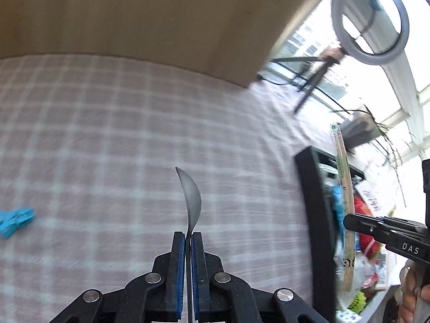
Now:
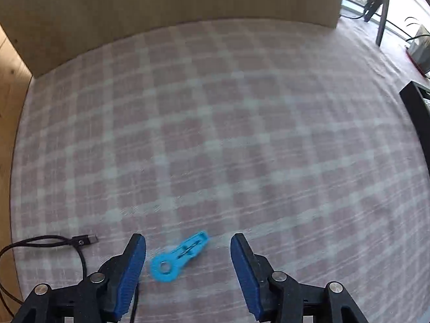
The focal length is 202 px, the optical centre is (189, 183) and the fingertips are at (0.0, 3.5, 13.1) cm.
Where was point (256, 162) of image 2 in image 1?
[89, 174]
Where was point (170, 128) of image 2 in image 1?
[47, 133]
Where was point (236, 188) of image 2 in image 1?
[66, 188]
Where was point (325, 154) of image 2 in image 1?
[154, 185]
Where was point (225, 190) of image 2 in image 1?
[59, 187]
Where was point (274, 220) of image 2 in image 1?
[84, 221]
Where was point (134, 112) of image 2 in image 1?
[32, 115]
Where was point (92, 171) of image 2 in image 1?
out of view
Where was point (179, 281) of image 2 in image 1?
[10, 242]
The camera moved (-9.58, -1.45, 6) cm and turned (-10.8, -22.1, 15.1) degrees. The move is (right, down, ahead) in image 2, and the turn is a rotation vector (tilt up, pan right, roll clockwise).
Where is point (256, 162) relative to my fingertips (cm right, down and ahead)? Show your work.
Match in image 1: (89, 174)
Lens distortion: too large to triangulate
Estimated depth ~ 17.8 cm
Right of the camera ~ 6.2 cm
Down from the camera ~ -1.9 cm
From the fingertips = (right, down, depth) - fingertips = (6.2, -1.9, 17.8) - (0.0, 3.5, 13.1) = (6.2, -5.4, 4.7) cm
Would closing now pinch that exact spot? no
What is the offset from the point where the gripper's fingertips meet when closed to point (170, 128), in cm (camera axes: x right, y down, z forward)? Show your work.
Match in image 1: (47, 133)
Lens distortion: too large to triangulate
Estimated depth ~ 19.6 cm
Right of the camera ~ -1.8 cm
Down from the camera ~ -5.5 cm
From the fingertips = (right, down, depth) - fingertips = (-1.8, -5.5, 19.6) - (0.0, 3.5, 13.1) = (-1.8, -9.0, 6.5) cm
Would closing now pinch that exact spot? no
